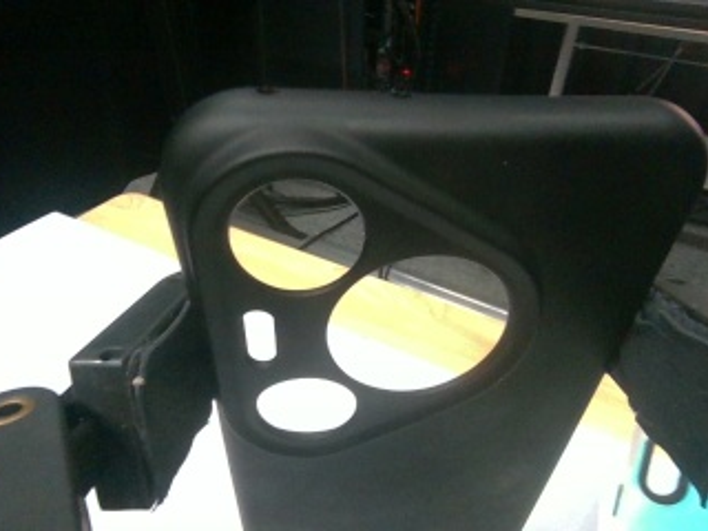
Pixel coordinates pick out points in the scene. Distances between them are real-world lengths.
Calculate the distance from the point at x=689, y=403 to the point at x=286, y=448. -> about 6.7 centimeters
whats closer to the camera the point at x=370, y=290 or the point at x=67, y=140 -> the point at x=370, y=290
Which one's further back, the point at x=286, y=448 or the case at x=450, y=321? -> the case at x=450, y=321
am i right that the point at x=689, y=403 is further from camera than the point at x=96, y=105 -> no
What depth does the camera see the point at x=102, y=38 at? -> about 118.6 centimeters
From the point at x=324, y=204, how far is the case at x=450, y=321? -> about 130.7 centimeters
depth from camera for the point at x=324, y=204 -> about 171.2 centimeters
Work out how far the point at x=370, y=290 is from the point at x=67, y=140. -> about 107.4 centimeters
